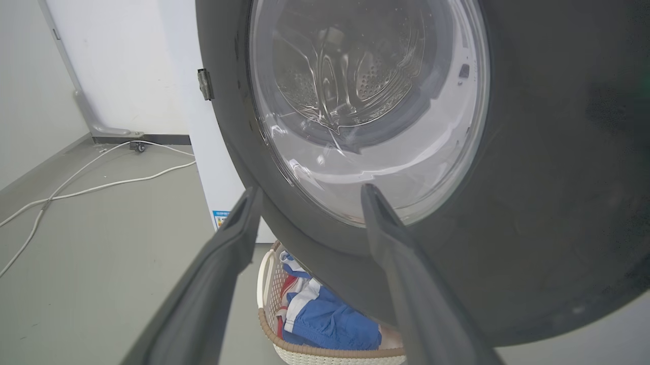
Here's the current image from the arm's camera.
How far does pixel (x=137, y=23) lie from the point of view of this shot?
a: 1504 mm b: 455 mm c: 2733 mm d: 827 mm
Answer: d
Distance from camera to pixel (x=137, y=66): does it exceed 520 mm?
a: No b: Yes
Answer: b
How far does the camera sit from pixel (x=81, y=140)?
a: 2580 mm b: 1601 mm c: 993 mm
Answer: c
